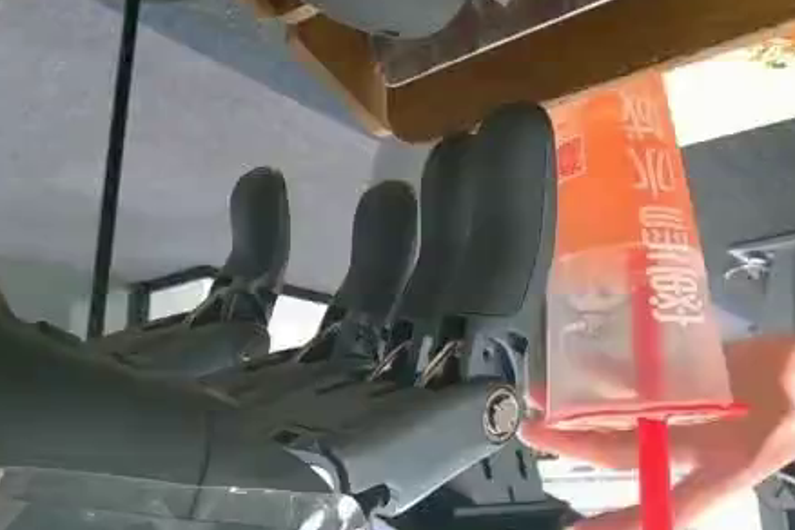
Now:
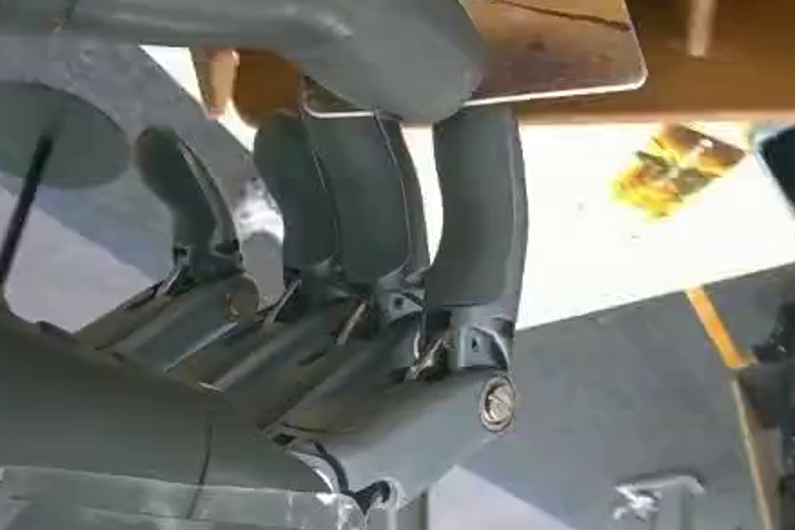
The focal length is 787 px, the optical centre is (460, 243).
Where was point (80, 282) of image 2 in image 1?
[194, 92]
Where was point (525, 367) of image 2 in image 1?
hidden
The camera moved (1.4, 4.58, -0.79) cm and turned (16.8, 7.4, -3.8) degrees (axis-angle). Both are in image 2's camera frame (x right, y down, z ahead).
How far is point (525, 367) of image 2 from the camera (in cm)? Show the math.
Same point in image 1: hidden, so can't triangulate
Depth ~ 235.9 cm
